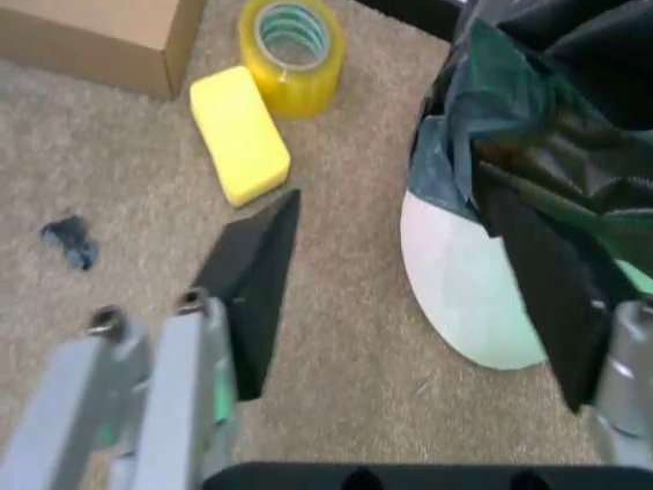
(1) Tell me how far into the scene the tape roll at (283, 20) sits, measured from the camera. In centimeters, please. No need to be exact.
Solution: The depth is 46 centimeters.
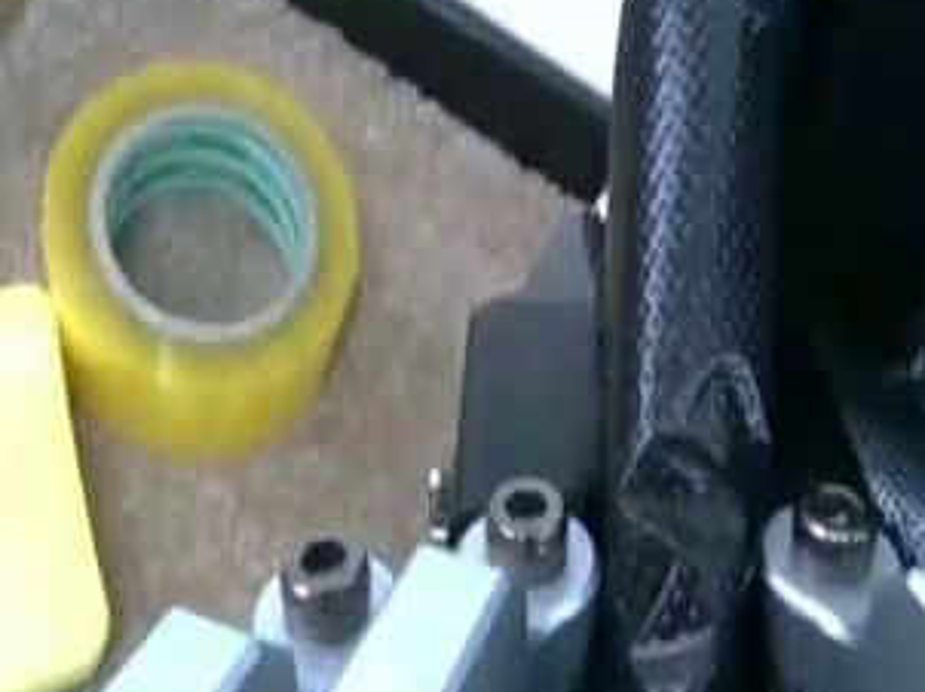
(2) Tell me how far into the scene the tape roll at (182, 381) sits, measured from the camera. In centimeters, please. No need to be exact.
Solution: The depth is 37 centimeters.
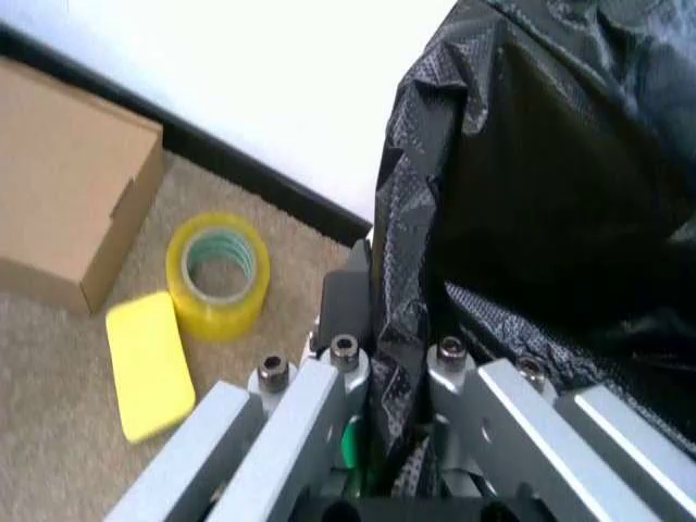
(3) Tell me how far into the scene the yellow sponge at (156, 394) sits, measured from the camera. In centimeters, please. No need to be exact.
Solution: The depth is 36 centimeters.
